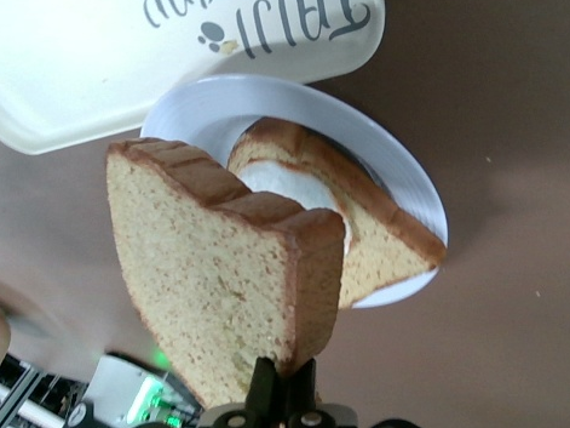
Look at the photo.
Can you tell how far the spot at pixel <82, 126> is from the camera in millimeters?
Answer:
386 mm.
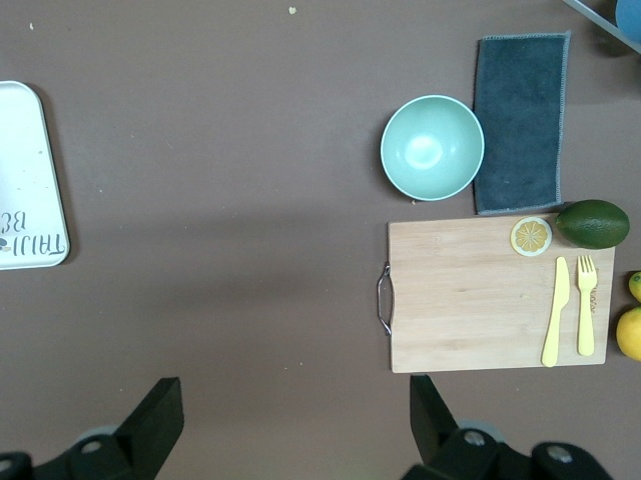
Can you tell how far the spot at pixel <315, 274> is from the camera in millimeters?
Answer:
584 mm.
